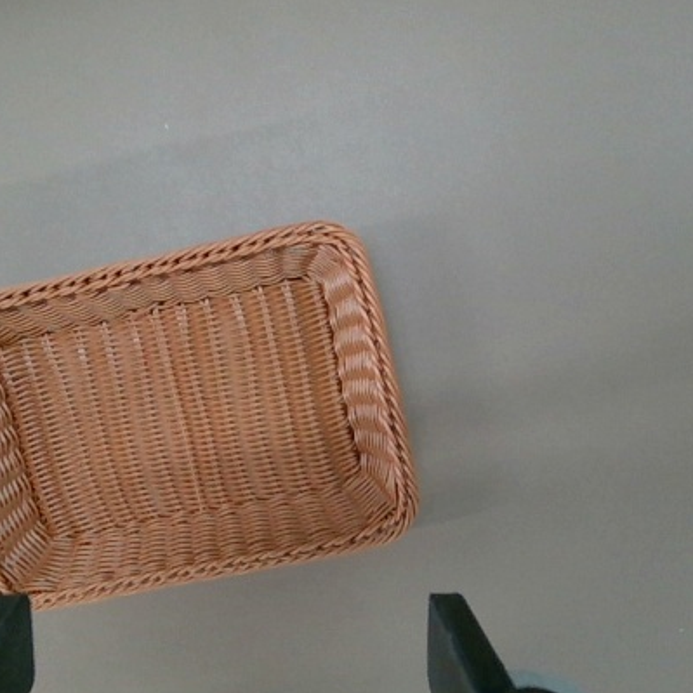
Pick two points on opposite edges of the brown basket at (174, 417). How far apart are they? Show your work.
Real size: about 24.0 cm
Opposite edges: (131, 262), (202, 578)
Size in pixels = sqrt((202 - 131)^2 + (578 - 262)^2) = 324 px
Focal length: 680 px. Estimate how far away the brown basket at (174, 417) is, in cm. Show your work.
Distance from the camera = focal length * real size / size in pixels = 680 * 24.0 / 324 = 50.4 cm
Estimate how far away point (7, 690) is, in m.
0.137
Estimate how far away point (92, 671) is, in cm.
58.0
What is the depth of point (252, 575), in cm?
56.7
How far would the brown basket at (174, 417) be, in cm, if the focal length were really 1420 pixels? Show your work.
Distance from the camera = focal length * real size / size in pixels = 1420 * 24.0 / 324 = 105.2 cm
